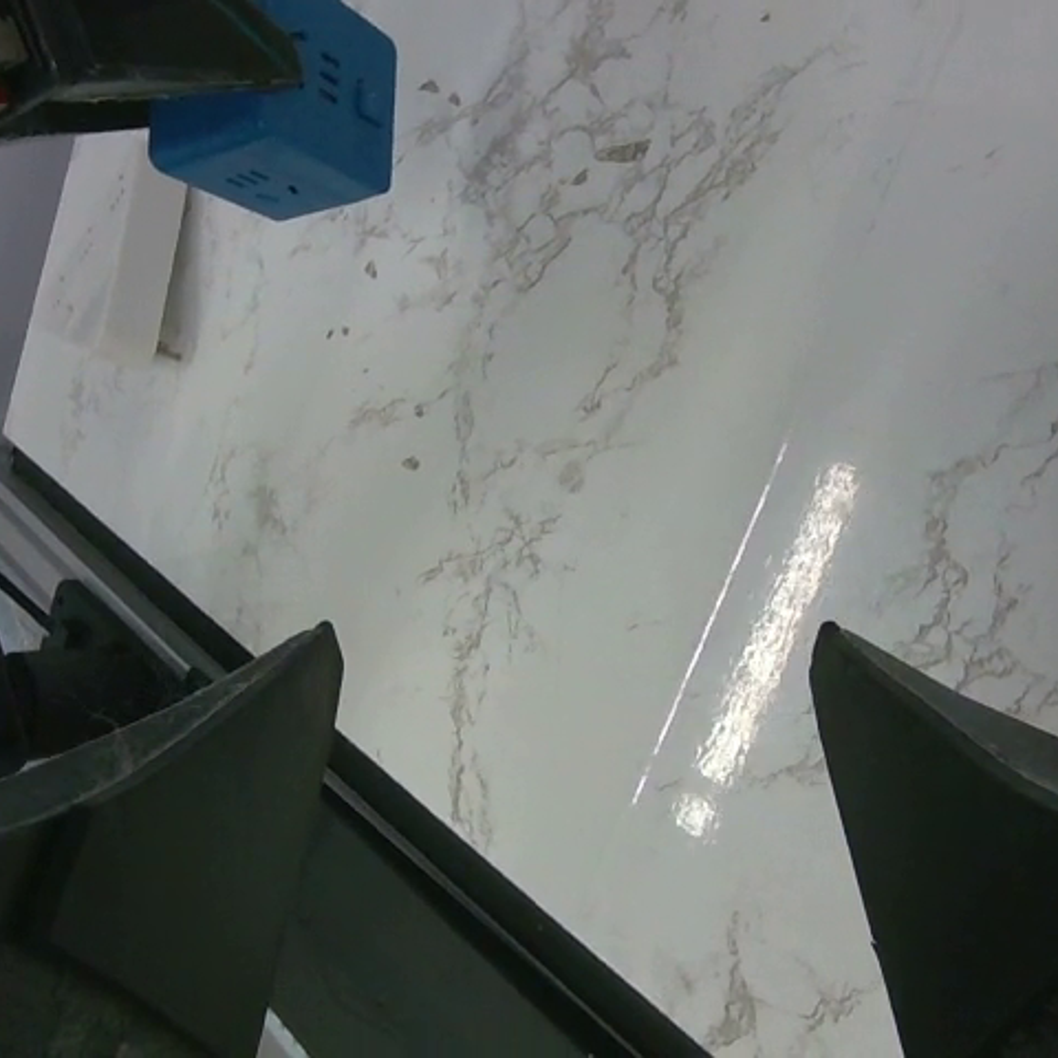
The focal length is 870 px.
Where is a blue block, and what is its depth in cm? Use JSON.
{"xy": [307, 148], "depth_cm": 28.1}
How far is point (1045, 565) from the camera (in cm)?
26.0
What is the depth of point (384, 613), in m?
0.416
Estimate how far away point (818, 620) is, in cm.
29.8
